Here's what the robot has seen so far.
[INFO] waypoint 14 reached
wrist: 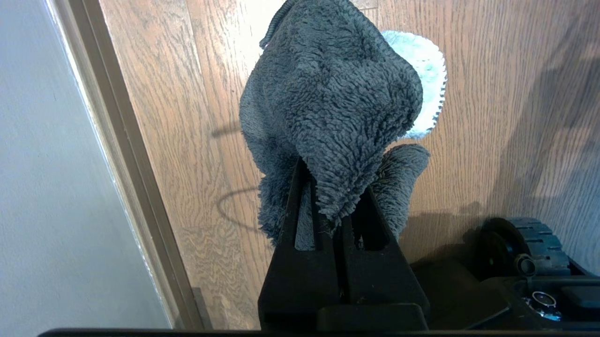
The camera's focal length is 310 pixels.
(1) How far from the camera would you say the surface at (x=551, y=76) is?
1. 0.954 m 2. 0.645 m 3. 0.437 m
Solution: 3.
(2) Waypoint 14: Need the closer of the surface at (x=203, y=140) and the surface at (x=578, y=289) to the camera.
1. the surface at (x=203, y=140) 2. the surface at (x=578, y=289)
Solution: 2.
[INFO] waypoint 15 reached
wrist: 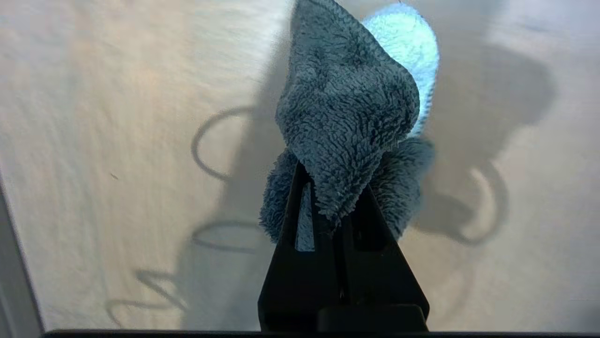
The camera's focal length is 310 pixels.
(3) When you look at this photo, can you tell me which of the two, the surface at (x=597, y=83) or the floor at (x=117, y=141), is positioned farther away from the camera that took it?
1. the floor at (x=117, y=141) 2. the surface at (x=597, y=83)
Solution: 1.
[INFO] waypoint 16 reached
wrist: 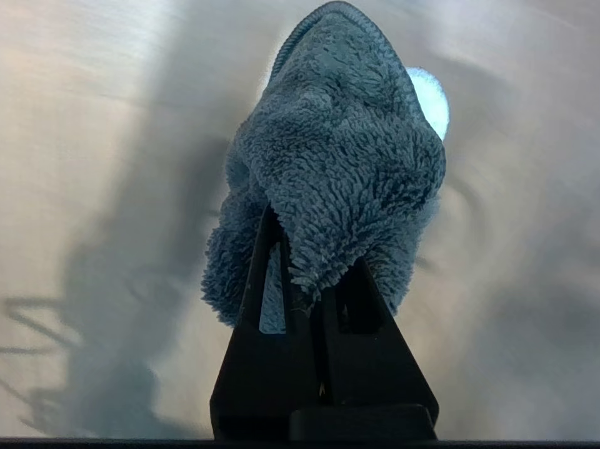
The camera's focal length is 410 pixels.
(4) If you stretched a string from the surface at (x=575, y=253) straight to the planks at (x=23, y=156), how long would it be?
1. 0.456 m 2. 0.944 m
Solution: 1.
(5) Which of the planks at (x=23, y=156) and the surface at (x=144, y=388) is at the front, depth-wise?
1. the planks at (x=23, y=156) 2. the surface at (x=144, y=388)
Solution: 1.
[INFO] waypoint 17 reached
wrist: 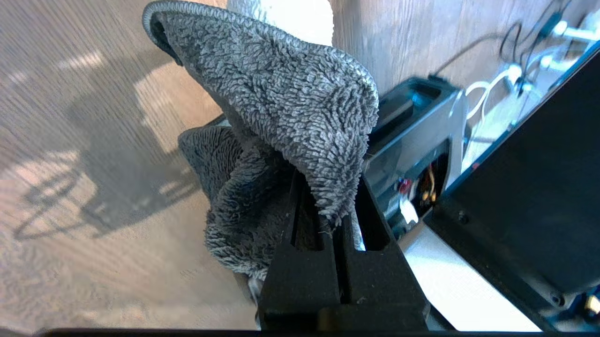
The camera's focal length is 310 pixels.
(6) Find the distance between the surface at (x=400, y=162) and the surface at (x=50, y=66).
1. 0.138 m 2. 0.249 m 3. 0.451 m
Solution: 3.
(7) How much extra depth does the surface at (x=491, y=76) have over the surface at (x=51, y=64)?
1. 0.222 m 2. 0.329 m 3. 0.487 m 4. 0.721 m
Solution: 4.
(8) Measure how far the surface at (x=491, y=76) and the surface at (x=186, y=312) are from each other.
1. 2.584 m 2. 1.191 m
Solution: 2.
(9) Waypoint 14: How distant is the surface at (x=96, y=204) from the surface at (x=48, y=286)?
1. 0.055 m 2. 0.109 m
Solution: 2.
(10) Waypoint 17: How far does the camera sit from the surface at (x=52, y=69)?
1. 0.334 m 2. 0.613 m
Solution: 1.
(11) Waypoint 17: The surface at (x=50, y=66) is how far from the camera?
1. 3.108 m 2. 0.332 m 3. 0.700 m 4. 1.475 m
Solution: 2.
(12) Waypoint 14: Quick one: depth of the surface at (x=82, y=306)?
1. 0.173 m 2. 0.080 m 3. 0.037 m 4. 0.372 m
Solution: 4.
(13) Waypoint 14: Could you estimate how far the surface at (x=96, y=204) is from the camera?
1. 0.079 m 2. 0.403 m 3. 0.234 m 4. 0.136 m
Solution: 2.
